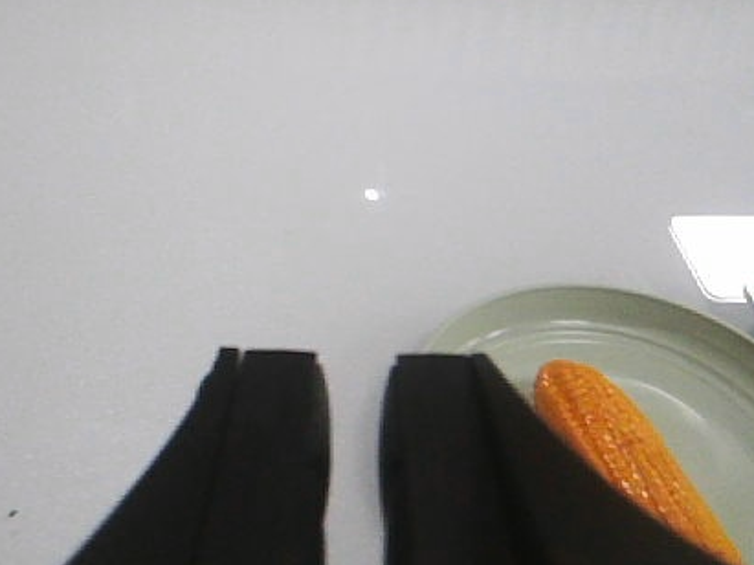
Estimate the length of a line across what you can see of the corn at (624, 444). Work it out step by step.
Real span ≈ 11.2 cm
Endpoints: (541, 367), (736, 549)
Apparent span = √((736 − 541)² + (549 − 367)²) = 267 px
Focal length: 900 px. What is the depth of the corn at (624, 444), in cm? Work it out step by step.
Distance from the camera = focal length × real span ÷ apparent span = 900 × 11.2 ÷ 267 = 37.8 cm
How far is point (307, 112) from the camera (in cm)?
66.2
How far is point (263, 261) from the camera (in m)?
0.521
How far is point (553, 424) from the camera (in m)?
0.395
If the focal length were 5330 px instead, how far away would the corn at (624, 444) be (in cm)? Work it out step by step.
Distance from the camera = focal length × real span ÷ apparent span = 5330 × 11.2 ÷ 267 = 223.6 cm
